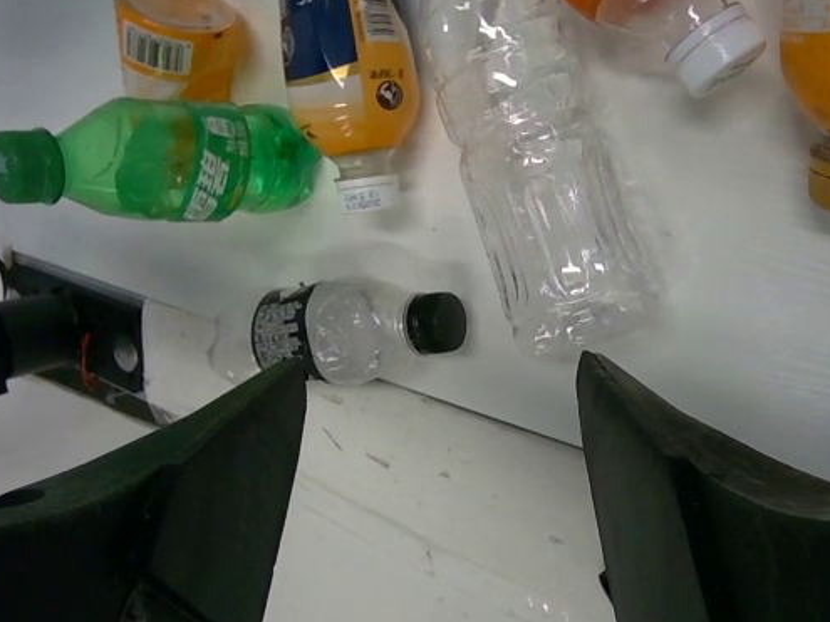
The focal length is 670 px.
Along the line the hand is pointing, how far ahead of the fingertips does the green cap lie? About 122 mm, forward only.
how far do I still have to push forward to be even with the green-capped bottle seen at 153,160 That'd be 148 mm.
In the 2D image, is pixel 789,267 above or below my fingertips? In the 2D image, pixel 789,267 is above the fingertips.
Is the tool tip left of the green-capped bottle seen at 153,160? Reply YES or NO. NO
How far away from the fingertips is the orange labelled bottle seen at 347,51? I estimate 190 mm.
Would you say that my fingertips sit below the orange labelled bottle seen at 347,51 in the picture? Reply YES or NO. YES.
